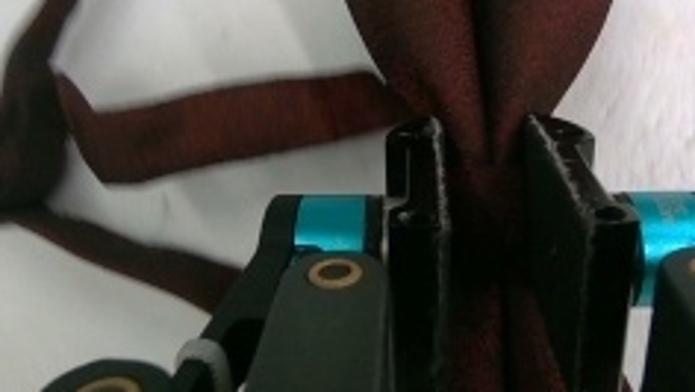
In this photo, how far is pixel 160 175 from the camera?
13.7 cm

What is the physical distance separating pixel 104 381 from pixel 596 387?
0.196ft

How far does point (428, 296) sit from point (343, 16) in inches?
3.69

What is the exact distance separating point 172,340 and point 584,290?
95 millimetres

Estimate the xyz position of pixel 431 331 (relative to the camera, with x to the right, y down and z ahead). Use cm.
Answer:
(1.1, 1.7, 8.3)

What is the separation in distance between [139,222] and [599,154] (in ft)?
0.35

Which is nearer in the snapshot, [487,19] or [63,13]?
[487,19]

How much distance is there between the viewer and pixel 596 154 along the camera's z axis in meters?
0.14

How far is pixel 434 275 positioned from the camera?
8.1 cm

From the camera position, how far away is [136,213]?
0.16m

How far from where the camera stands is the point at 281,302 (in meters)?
0.07

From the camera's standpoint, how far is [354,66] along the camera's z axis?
6.03 inches

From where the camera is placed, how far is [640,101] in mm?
136

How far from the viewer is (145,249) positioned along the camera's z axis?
5.98 inches

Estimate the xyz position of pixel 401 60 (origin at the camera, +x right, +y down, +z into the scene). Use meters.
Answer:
(0.010, -0.024, 0.112)

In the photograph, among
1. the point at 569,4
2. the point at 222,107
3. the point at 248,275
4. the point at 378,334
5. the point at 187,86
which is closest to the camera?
the point at 378,334

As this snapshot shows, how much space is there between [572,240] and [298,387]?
0.04 metres

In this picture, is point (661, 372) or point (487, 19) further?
point (487, 19)

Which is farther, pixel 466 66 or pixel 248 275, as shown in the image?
pixel 466 66

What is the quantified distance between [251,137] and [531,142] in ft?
0.20

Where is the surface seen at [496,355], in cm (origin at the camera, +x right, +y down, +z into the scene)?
(2.3, 2.4, 9.8)

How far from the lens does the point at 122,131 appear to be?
0.437 ft

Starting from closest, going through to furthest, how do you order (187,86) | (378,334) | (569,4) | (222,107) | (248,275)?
1. (378,334)
2. (248,275)
3. (569,4)
4. (222,107)
5. (187,86)
